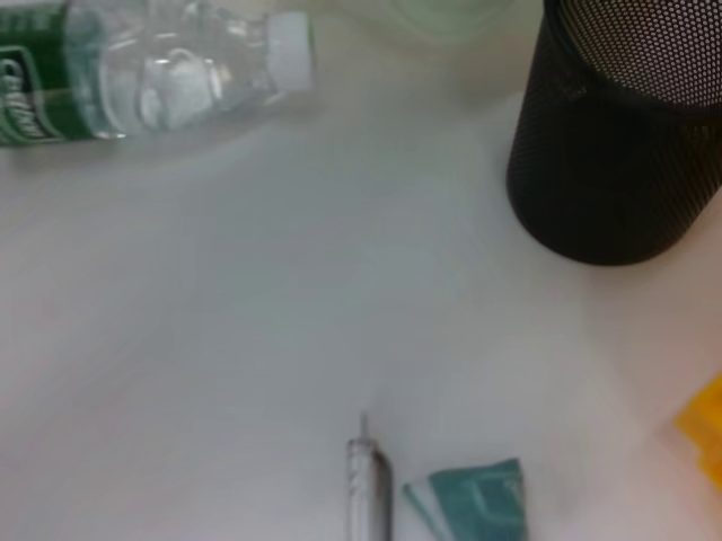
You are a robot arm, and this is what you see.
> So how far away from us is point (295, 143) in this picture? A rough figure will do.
32cm
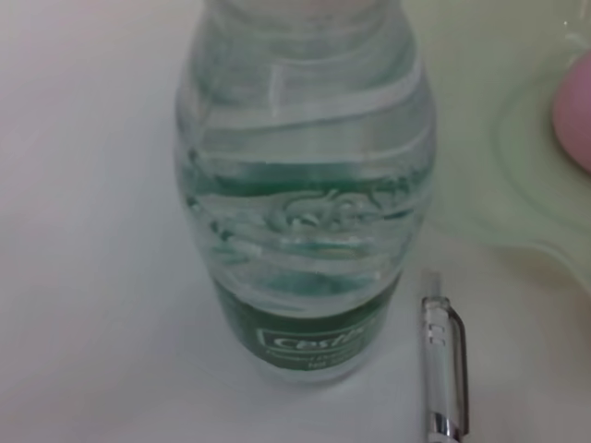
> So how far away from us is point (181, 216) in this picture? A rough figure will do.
24cm
